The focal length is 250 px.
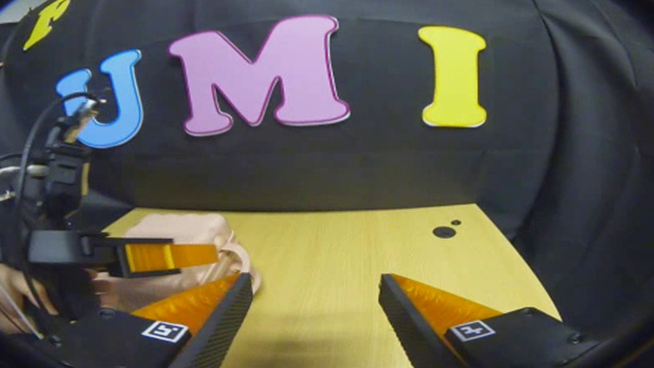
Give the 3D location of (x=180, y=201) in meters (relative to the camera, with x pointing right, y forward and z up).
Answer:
(-0.424, 0.640, -0.053)

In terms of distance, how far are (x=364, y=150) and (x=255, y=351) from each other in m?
0.472

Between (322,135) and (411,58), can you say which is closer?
(411,58)

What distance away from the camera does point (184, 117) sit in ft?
1.525

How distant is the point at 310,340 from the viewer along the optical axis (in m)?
0.292

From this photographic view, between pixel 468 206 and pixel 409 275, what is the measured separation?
0.336m

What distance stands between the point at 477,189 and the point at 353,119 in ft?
1.331

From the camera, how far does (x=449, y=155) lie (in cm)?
53.1

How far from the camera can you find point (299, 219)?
2.074 feet

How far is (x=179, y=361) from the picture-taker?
0.046 metres

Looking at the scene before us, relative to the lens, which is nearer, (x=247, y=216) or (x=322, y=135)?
(x=322, y=135)

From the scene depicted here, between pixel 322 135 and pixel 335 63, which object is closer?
pixel 335 63

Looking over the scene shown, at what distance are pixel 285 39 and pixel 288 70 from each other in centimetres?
7.2

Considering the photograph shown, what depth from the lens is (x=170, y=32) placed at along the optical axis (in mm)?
346

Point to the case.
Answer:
(175, 228)

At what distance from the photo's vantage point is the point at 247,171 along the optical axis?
1.862ft

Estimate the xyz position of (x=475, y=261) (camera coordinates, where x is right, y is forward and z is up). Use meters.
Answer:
(0.307, 0.419, -0.174)

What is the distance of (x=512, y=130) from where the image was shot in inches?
18.81
